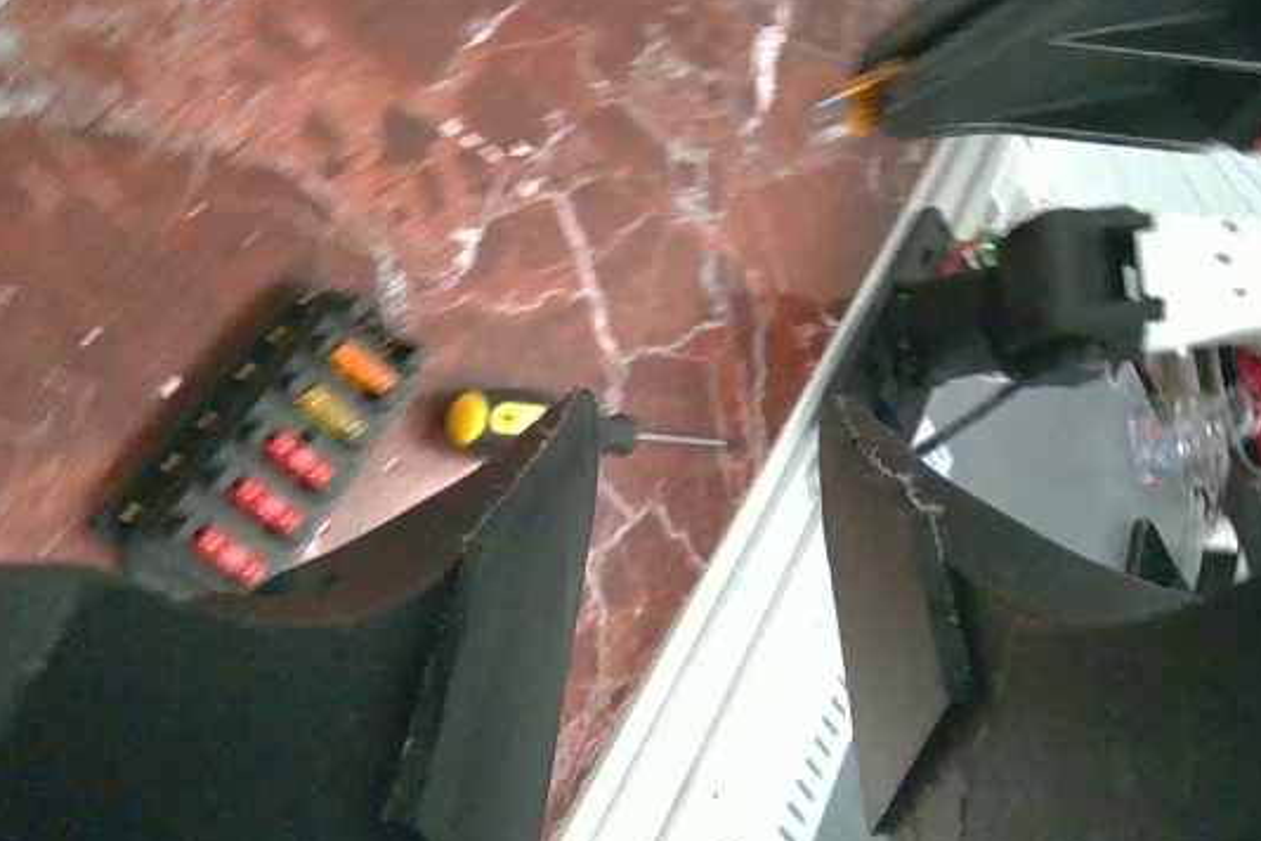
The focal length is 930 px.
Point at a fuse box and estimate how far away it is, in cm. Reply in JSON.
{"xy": [253, 466], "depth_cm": 25.2}
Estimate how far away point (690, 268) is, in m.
0.440
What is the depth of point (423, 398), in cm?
32.5
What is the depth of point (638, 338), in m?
0.406
